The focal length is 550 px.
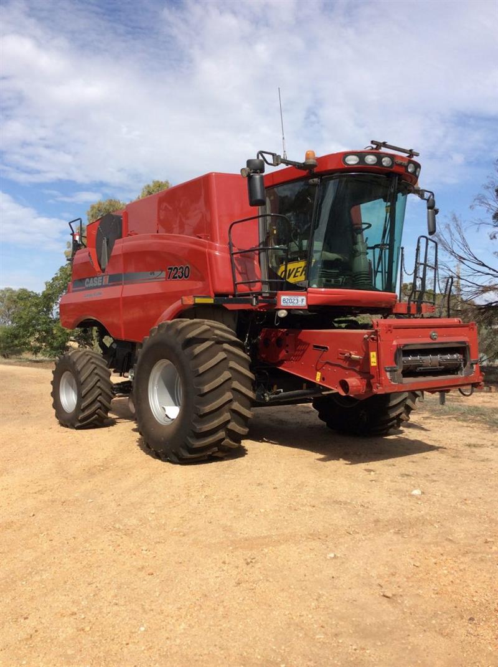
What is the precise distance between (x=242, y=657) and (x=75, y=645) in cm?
81

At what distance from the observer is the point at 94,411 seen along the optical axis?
7770 millimetres

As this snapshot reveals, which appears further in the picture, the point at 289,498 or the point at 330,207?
the point at 330,207

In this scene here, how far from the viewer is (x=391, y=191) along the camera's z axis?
618cm

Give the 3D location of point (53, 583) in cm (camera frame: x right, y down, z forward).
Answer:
(-116, 148, 328)

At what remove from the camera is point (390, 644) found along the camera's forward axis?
2.59 meters

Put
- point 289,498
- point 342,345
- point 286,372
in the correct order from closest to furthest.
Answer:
1. point 289,498
2. point 342,345
3. point 286,372

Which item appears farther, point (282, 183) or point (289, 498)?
point (282, 183)

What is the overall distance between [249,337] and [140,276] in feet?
6.18

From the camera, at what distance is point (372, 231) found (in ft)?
20.4

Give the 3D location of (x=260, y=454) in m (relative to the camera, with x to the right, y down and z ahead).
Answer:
(0.13, 1.33, 6.09)

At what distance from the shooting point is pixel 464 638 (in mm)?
2635

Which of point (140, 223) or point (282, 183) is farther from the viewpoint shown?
point (140, 223)

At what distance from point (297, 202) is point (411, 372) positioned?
7.28ft

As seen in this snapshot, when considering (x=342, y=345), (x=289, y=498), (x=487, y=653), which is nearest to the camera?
(x=487, y=653)

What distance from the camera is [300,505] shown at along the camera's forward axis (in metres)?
4.42

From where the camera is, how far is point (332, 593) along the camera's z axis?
307 centimetres

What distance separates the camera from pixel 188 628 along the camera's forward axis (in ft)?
9.06

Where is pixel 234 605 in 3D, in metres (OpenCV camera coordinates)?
(-0.07, 1.46, 2.96)

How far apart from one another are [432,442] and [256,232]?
337 centimetres

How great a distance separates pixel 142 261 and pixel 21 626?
17.4 feet

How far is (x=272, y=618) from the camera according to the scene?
283 cm

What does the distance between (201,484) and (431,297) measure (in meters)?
3.96
